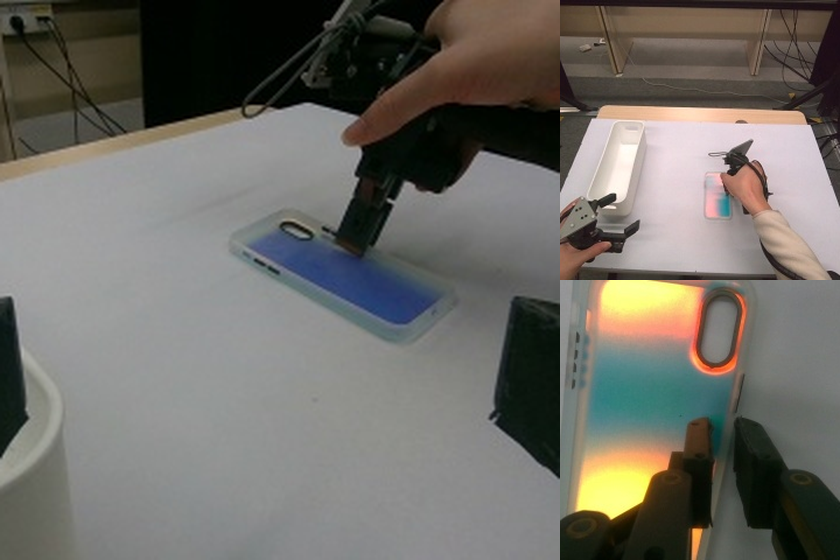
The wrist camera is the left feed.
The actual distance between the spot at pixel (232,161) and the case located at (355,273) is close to 23.0 cm.
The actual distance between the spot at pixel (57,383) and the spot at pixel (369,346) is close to 17.4 cm.
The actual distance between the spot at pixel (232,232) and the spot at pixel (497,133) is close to 19.6 cm.
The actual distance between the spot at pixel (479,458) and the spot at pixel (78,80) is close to 178.5 cm.
